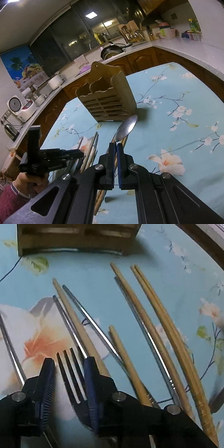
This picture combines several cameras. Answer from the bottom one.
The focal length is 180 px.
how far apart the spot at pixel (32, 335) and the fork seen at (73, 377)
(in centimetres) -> roughly 4.5 centimetres
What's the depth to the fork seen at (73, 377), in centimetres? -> 12.8 centimetres from the camera.
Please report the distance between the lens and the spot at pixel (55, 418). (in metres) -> 0.110 metres from the camera.
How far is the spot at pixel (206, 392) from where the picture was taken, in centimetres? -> That's 17.3 centimetres.
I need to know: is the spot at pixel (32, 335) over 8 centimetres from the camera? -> Yes.
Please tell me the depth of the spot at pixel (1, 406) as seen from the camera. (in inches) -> Close to 2.7 inches.
